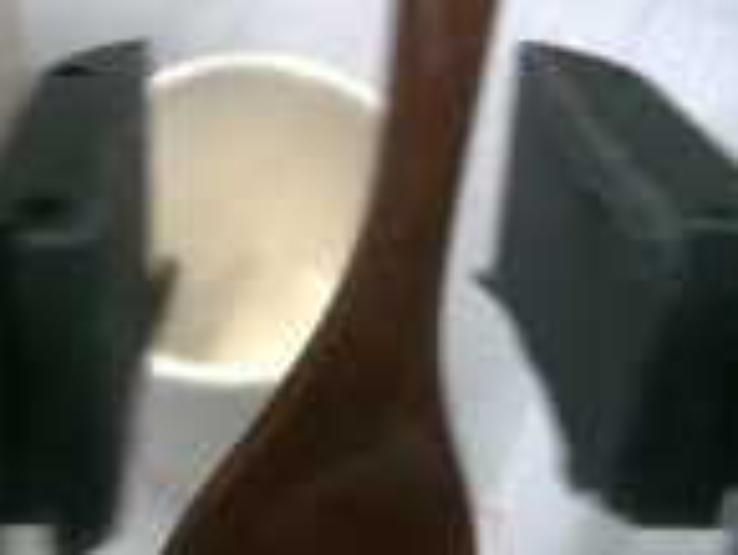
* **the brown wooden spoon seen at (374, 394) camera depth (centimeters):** 10.5
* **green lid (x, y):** green lid not visible
